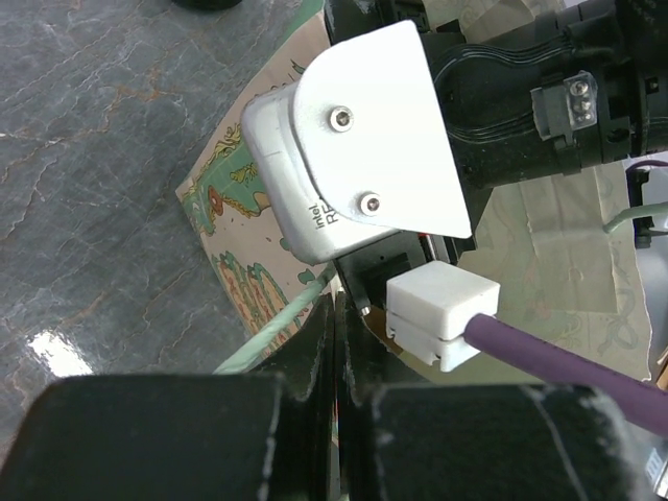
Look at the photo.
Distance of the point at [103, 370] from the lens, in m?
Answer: 0.309 m from the camera.
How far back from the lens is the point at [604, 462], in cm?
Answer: 2.9 cm or so.
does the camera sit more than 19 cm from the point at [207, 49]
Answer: yes
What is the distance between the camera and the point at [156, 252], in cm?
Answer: 33.2 cm, roughly.
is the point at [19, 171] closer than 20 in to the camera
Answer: yes
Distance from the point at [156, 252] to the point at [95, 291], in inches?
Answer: roughly 2.1 in
